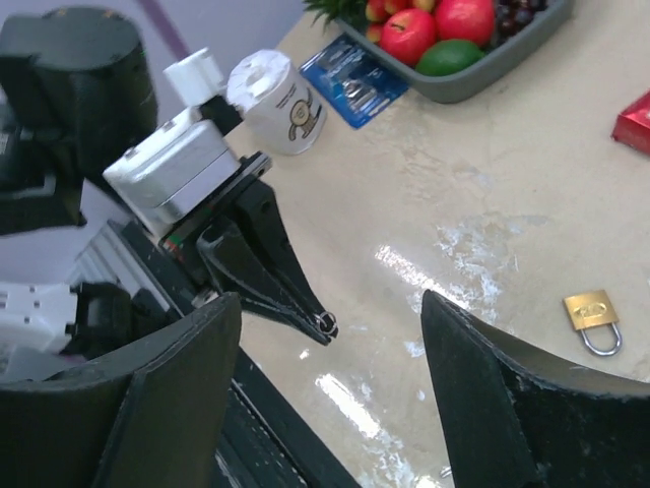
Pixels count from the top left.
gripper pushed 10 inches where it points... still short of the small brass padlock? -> no
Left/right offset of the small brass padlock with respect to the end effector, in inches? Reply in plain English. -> The side-to-side move that centers the gripper on the small brass padlock is 9.4 inches right.
